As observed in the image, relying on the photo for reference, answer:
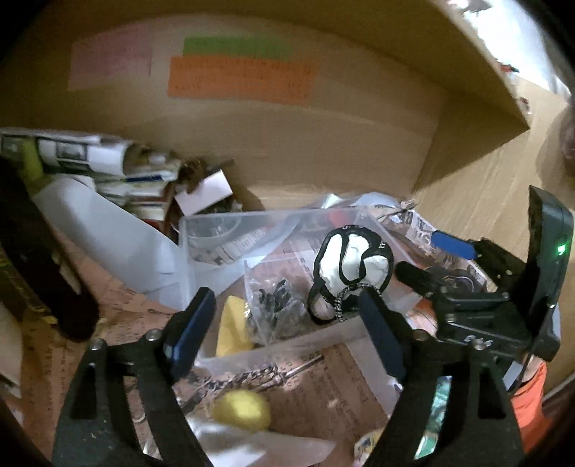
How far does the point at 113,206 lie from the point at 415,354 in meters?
0.258

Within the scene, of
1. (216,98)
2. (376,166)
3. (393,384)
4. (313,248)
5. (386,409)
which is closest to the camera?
(386,409)

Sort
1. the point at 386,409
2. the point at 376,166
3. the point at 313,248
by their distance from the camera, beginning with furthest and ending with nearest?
the point at 376,166, the point at 313,248, the point at 386,409

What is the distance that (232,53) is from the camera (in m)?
0.215

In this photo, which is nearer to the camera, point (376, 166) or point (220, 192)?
point (220, 192)

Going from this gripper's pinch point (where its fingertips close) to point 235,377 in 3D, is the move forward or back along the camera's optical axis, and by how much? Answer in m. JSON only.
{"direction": "forward", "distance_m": 0.042}

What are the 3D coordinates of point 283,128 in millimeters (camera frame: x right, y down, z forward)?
(-6, -159, 311)

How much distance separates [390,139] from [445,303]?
0.353m

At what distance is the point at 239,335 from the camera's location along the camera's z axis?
0.178 metres

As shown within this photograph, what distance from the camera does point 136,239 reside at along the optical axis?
0.197 metres

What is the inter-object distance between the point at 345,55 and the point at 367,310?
1.137 feet

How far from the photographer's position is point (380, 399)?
0.543 feet

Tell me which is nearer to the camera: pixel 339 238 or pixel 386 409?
pixel 386 409

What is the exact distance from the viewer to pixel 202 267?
26.4 centimetres

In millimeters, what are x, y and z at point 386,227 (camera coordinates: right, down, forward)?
(219, -11, 455)

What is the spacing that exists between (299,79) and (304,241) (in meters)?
0.248

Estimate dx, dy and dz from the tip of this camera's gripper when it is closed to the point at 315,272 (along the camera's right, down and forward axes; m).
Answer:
(0.035, 0.015, 0.136)

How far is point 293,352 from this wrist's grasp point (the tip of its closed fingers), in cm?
8.5

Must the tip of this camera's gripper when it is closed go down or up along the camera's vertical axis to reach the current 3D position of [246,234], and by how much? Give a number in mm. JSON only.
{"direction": "up", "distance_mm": 32}

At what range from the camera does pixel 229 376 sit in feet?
0.561

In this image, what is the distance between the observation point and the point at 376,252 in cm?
25.7

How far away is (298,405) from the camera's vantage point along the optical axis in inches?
6.27

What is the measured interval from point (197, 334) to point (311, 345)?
0.125 m

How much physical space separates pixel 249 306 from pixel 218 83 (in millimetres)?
280

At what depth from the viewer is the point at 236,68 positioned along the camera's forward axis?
9.10 inches

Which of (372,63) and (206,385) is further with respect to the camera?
(372,63)

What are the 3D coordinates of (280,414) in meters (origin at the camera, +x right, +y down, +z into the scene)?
(-0.007, 0.165, 0.150)
